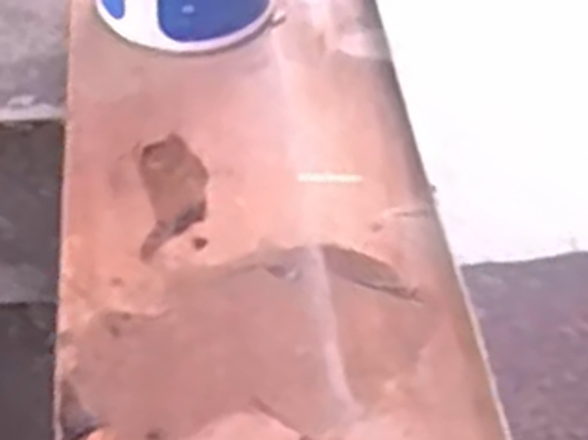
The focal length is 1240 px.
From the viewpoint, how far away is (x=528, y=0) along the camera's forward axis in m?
0.713

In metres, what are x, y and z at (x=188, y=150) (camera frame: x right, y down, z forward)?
(-0.053, -0.035, 0.617)

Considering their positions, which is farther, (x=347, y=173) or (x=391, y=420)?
(x=347, y=173)

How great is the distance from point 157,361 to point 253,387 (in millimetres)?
43

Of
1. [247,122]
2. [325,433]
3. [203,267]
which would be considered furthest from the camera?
[247,122]

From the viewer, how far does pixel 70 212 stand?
0.575 metres

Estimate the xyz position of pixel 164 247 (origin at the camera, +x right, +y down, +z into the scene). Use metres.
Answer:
(-0.060, 0.013, 0.569)

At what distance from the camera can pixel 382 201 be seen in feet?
1.939

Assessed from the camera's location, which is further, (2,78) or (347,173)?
(2,78)

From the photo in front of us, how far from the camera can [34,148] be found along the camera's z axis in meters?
0.676

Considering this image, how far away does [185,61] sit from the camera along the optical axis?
2.219 feet

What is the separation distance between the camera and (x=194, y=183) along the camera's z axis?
23.66 inches

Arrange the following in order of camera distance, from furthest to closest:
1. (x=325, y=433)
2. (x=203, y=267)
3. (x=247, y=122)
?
1. (x=247, y=122)
2. (x=203, y=267)
3. (x=325, y=433)

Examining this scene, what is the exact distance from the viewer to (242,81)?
668 millimetres

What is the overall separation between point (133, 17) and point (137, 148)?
84mm

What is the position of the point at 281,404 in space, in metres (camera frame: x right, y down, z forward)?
(-0.005, 0.074, 0.503)

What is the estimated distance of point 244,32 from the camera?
693 millimetres

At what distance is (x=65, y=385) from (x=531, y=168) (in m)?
0.241

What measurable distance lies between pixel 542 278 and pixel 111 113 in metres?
0.238

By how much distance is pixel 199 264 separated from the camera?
1.850 feet

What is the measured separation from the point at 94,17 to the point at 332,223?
8.07 inches

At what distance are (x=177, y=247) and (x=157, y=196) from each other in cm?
3.5
